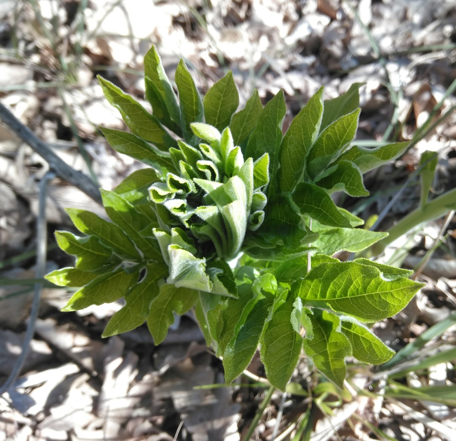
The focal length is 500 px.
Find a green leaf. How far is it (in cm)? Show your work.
Position in the image: (355, 290)
Endpoints: (295, 282), (411, 297)
Size in pixels = sqrt((411 - 295)**2 + (297 - 282)**2) = 117 px
Physical size ~ 4.6 cm
Depth = focal length * physical size / size in pixels = 500 * 4.6 / 117 = 19.7 cm
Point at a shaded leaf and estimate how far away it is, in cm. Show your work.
Position in the image: (300, 141)
Endpoints: (281, 190), (322, 86)
Size in pixels = sqrt((322 - 281)**2 + (190 - 86)**2) = 112 px
Physical size ~ 4.9 cm
Depth = focal length * physical size / size in pixels = 500 * 4.9 / 112 = 21.9 cm
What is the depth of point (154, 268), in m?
0.25
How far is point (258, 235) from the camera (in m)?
0.22
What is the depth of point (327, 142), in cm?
20.8
